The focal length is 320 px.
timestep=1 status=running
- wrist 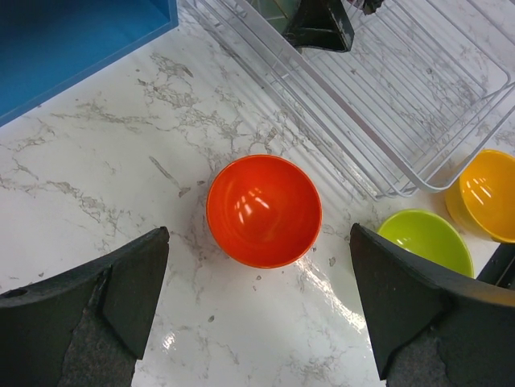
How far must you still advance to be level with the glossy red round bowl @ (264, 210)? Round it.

0.12 m

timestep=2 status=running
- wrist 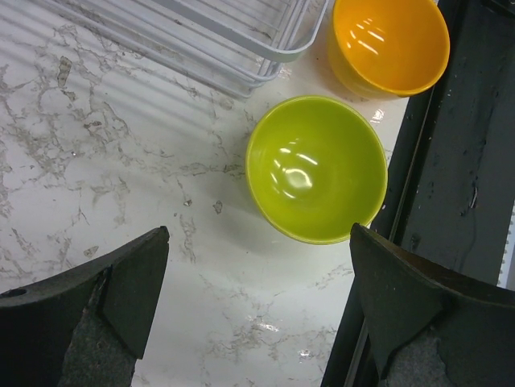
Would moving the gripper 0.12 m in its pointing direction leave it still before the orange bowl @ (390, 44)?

yes

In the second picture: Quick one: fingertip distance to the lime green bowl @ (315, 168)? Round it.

0.14 m

